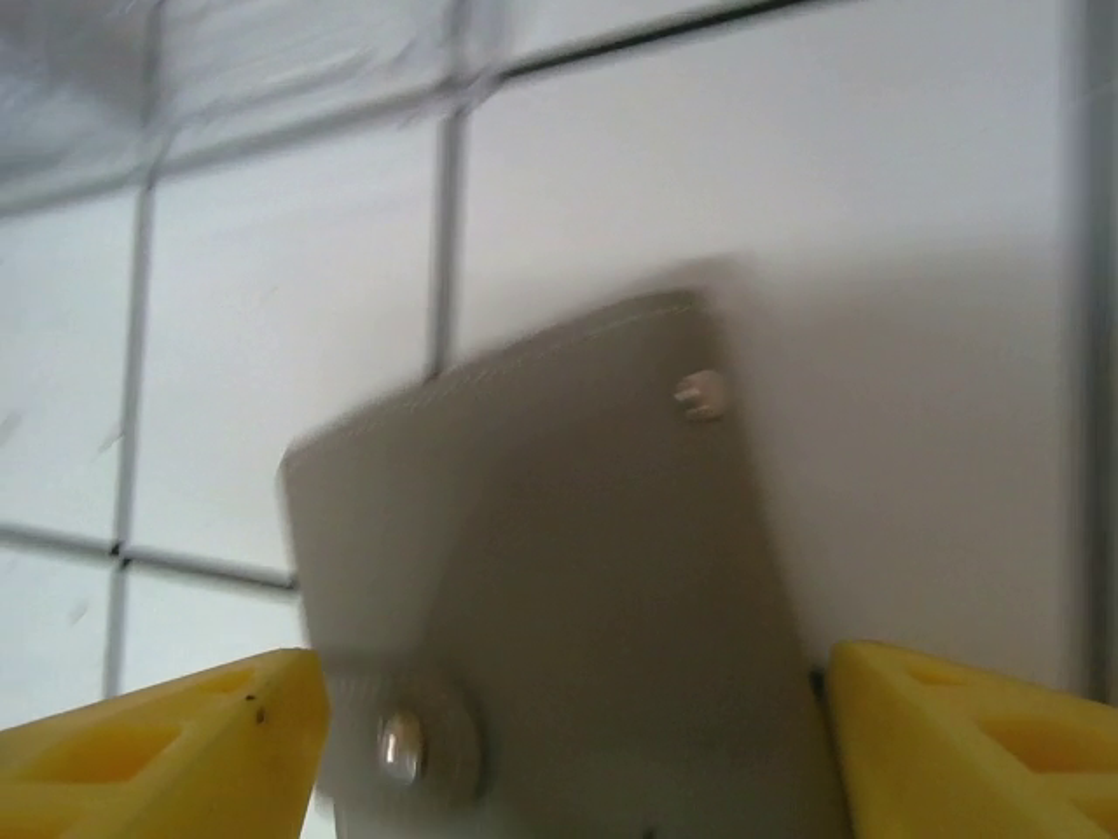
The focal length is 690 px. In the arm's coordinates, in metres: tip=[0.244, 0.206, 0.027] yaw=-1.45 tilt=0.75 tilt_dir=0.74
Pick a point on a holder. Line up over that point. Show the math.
Holder: at (559, 525)
Going straight down, the gripper lands at: (585, 676)
Offset right in the picture ~ -0.003 m
Offset up in the picture ~ 0.020 m
Picture right, in the arm's axes = (cos(yaw), sin(yaw)) = (cos(-1.45), sin(-1.45)) = (0.121, -0.993)
Picture up, in the arm's axes = (-sin(yaw), cos(yaw)) = (0.993, 0.121)
Move = offset right * picture right + offset up * picture up = -0.003 * (0.121, -0.993) + 0.020 * (0.993, 0.121) = (0.019, 0.005) m
Target = tip + move = (0.244, 0.206) + (0.019, 0.005) = (0.263, 0.211) m
Length of the move = sqrt(0.019**2 + 0.005**2) = 0.01965 m
Already lined up (within 0.02 m)? 0.01965 < 0.02, so yes
